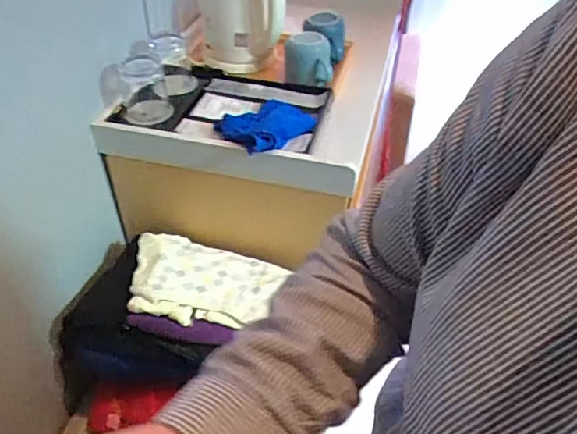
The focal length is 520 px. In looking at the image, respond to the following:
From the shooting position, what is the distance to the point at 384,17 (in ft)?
3.55

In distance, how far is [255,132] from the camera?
0.70 meters

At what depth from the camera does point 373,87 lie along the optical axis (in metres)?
1.19

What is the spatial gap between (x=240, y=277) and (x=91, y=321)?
22.2 centimetres

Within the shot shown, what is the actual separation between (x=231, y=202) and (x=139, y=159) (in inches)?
6.69

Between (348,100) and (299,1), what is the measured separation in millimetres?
257

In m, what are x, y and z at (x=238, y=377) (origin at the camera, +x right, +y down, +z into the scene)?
(-0.026, 0.083, 0.271)

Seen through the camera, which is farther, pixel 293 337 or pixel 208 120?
pixel 208 120

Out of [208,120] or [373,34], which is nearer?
[208,120]

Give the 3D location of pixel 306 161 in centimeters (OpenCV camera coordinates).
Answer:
(2.4, -7.3, 68.3)

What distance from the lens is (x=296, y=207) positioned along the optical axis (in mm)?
891

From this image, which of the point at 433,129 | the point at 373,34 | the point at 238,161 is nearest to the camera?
the point at 238,161

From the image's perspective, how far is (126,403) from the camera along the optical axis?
0.77 metres

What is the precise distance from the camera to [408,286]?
0.33m

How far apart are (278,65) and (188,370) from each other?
1.742 ft

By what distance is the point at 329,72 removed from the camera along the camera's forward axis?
0.85 metres

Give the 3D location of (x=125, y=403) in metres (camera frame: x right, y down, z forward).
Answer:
(-0.244, 0.278, 0.772)

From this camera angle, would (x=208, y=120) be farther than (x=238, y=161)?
Yes

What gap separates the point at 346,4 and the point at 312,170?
1.528ft

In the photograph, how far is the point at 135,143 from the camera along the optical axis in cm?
73.3

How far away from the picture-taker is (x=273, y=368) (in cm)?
27.8

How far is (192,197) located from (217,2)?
1.116 feet

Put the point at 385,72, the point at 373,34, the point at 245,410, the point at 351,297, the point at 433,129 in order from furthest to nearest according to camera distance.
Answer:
the point at 433,129
the point at 385,72
the point at 373,34
the point at 351,297
the point at 245,410
